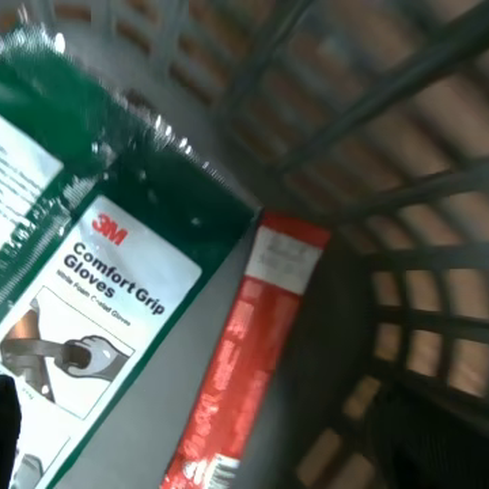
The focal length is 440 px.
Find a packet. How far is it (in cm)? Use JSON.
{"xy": [290, 239], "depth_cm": 21.8}
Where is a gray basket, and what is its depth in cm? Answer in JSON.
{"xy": [410, 120], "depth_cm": 13.0}
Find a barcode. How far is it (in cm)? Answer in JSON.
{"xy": [223, 466], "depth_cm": 20.8}
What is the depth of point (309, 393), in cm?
21.5
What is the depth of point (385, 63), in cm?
12.0
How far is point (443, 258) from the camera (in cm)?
16.7
